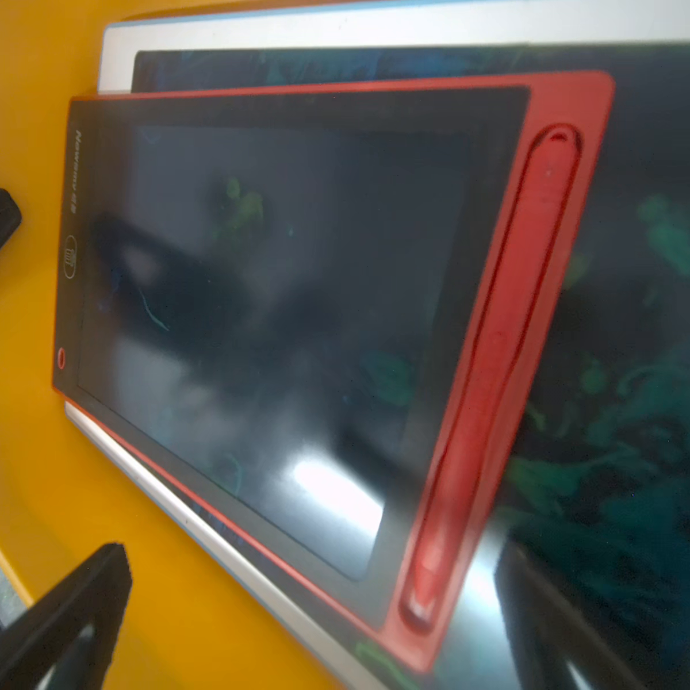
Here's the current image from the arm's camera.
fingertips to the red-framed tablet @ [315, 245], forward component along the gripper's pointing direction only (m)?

0.052 m

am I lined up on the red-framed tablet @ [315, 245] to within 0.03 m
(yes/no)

no

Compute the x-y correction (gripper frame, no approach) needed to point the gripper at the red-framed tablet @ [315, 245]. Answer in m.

left by 0.002 m, then up by 0.061 m

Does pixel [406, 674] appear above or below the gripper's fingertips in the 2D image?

below

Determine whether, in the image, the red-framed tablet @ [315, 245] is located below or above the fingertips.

above

